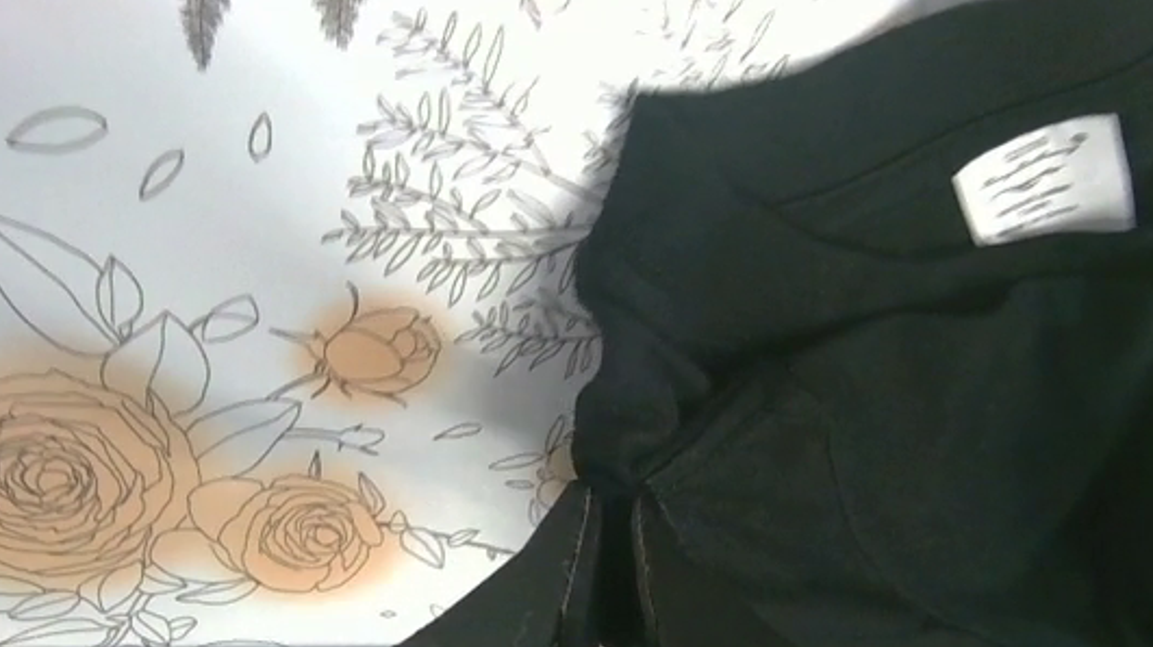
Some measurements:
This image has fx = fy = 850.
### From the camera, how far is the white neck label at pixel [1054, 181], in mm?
About 166 millimeters

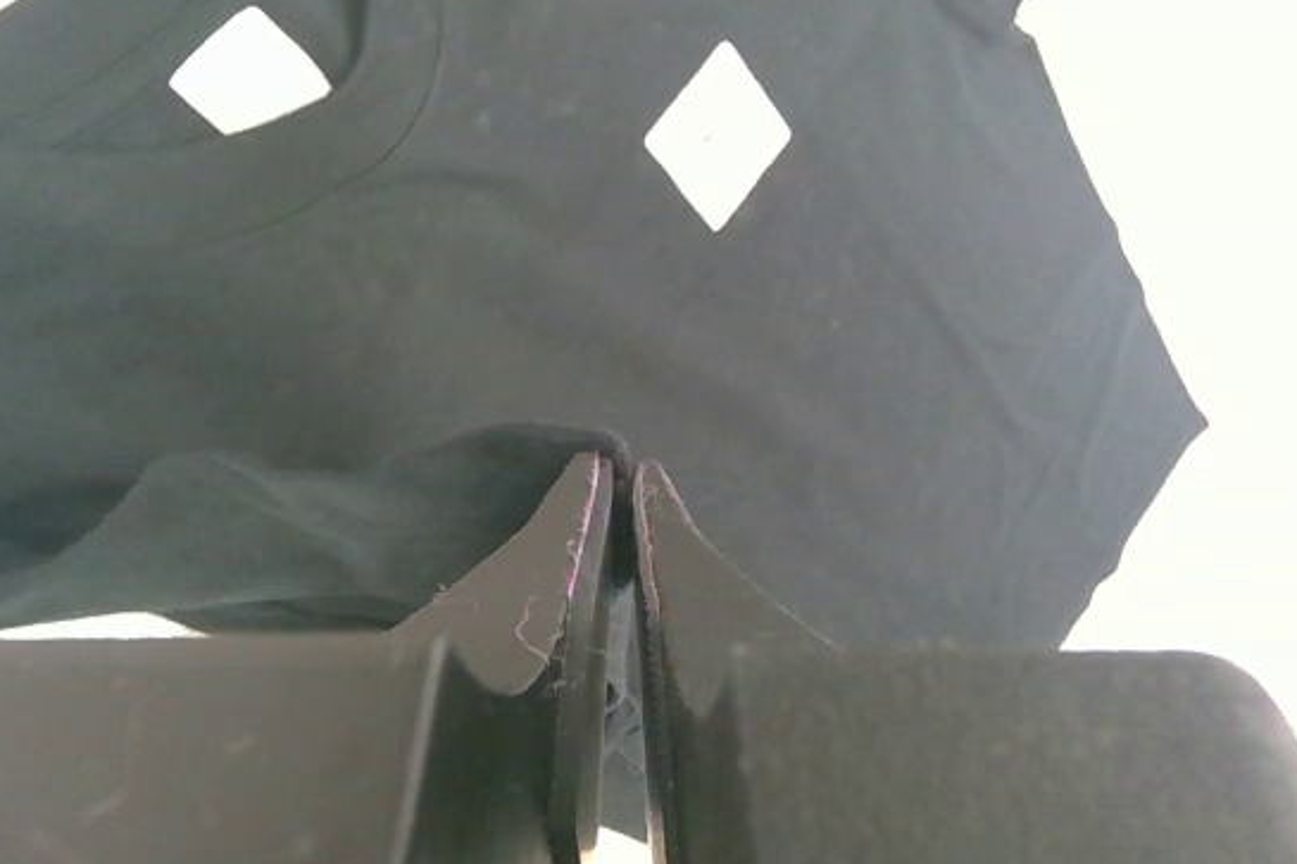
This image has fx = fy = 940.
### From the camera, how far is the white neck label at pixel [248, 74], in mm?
About 248 millimeters

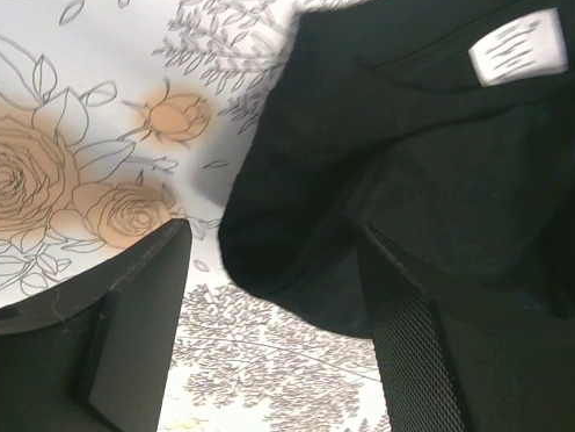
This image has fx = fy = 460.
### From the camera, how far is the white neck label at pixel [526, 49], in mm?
About 166 millimeters

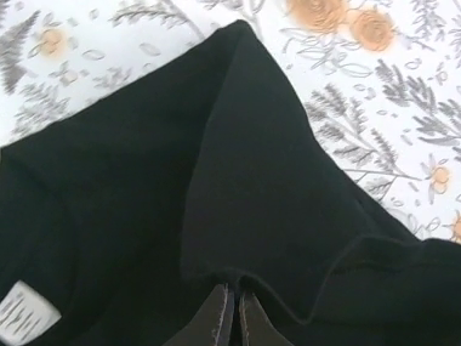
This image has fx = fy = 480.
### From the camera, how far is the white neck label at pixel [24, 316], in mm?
About 252 millimeters

